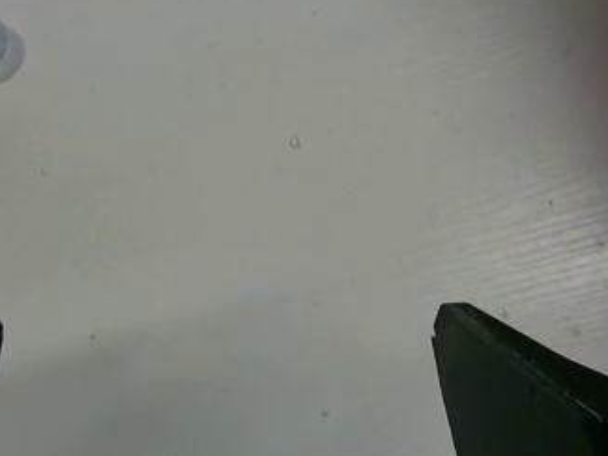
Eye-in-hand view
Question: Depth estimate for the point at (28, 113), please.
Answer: Approximately 38.5 centimeters.

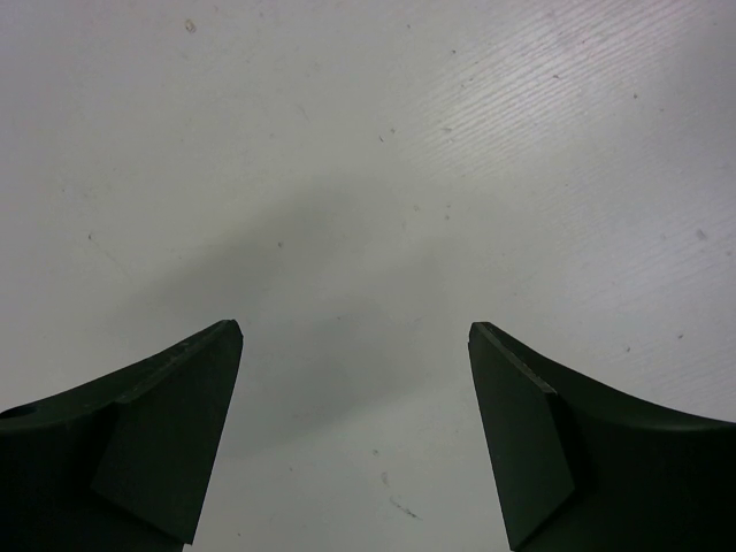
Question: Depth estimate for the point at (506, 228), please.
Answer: Approximately 26.1 centimeters.

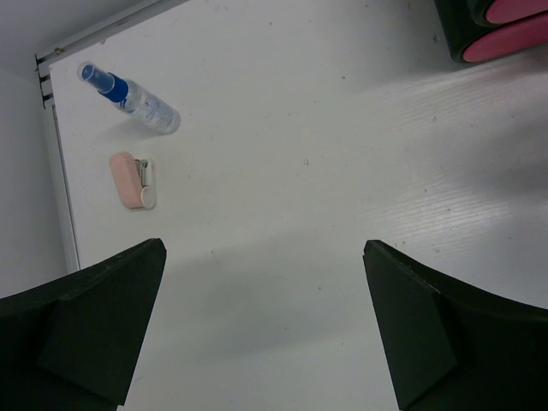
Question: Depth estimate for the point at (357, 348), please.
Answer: Approximately 32.7 centimeters.

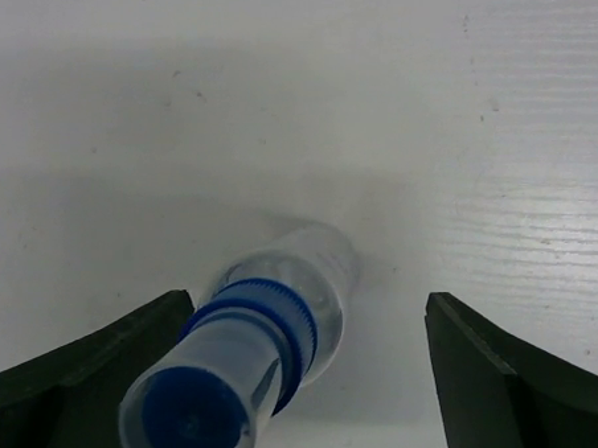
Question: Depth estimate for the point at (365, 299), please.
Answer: Approximately 18.3 centimeters.

